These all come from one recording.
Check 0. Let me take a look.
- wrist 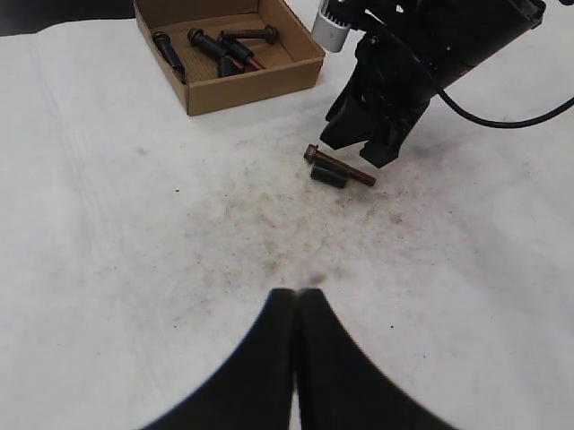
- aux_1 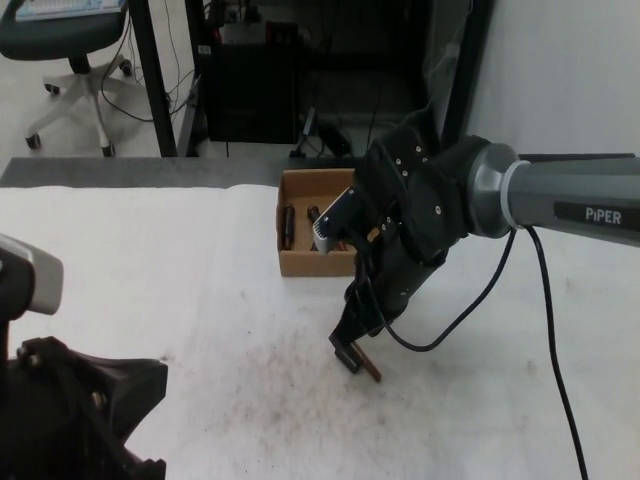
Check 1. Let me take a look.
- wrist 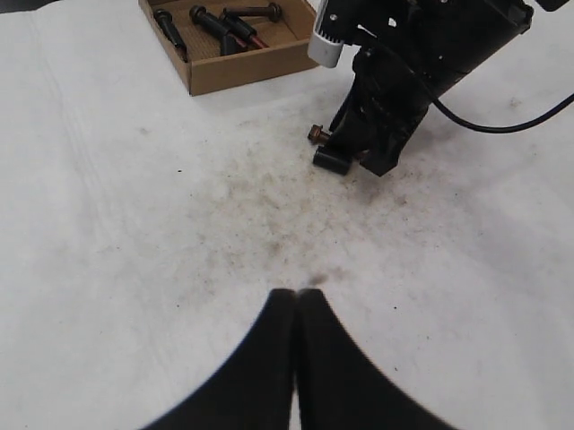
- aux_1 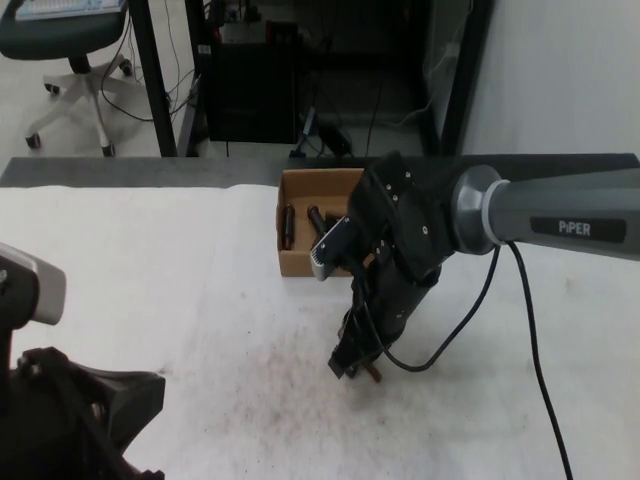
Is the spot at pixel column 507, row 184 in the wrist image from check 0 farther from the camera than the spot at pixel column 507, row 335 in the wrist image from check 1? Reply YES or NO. YES
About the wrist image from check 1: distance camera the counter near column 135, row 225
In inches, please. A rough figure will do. 14 in
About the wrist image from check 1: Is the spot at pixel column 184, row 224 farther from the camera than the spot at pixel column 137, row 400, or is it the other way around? The spot at pixel column 184, row 224
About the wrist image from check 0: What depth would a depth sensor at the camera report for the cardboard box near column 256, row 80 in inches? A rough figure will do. 17 in
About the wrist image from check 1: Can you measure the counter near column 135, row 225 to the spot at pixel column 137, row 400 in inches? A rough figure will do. 5 in
